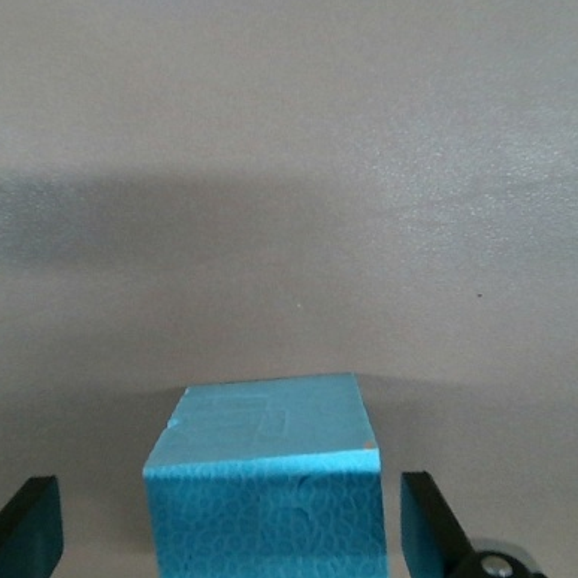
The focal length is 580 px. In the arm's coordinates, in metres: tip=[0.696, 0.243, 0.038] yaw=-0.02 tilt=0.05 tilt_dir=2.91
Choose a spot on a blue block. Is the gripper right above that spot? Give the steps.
Blue block: pixel (268, 505)
Spot straight below the gripper: (232, 481)
Gap right in the picture ≈ 0.011 m
Gap up in the picture ≈ 0.003 m
Picture right, in the arm's axes = (cos(yaw), sin(yaw)) = (cos(-0.02), sin(-0.02)) = (1.000, -0.020)
Picture up, in the arm's axes = (-sin(yaw), cos(yaw)) = (0.020, 1.000)
Move = gap right · picture right + gap up · picture up = 0.011 · (1.000, -0.020) + 0.003 · (0.020, 1.000) = (0.011, 0.003) m
Goal = tip + move = (0.696, 0.243) + (0.011, 0.003) = (0.707, 0.246) m
Length of the move = √(0.011² + 0.003²) = 0.011 m
Lined up (within 0.02 m)? 0.011 < 0.02, so yes
